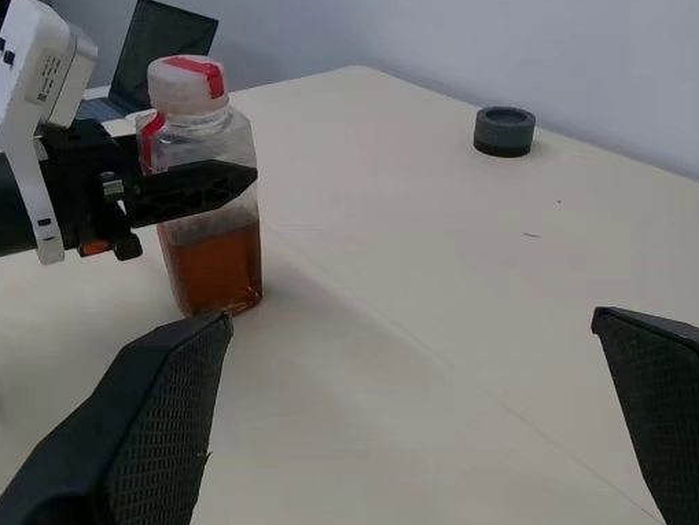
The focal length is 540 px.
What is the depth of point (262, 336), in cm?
33.8
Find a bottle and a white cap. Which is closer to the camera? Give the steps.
Bottle: at (209, 248), depth ≈ 31.4 cm
White cap: at (188, 84), depth ≈ 26.3 cm
Compare the depths: 26.3 < 31.4
Closer to the camera: white cap
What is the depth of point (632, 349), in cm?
9.0
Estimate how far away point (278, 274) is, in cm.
39.2
